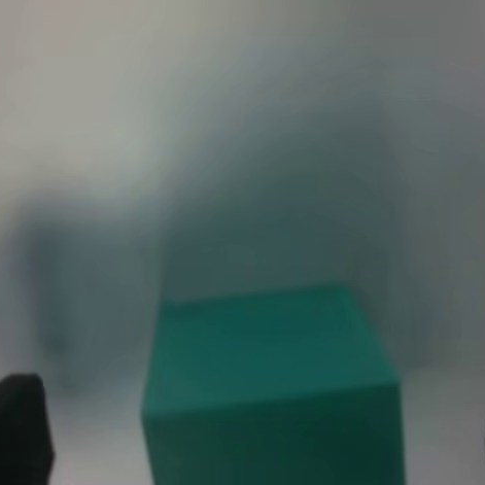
Measured at the fingertips, my distance to the teal cube near 272,420 is 2.0 cm.
